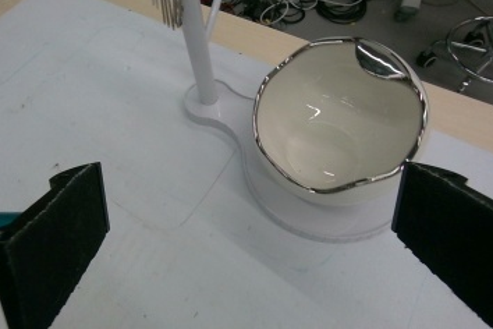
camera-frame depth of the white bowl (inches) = 11.3
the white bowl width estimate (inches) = 4.8
